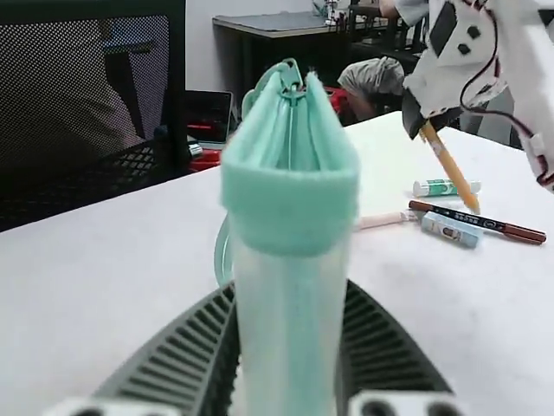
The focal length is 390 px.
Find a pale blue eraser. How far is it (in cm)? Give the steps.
Pixel: (462, 233)
Edges: (424, 218), (479, 240)
Span in pixels = √((479 - 424)² + (240 - 218)²) = 59 px
Real span ≈ 5.3 cm
Depth = focal length × real span / span in pixels = 390 × 5.3 / 59 = 35.0 cm
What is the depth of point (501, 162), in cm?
48.5
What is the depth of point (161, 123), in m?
0.720
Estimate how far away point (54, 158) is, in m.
0.630
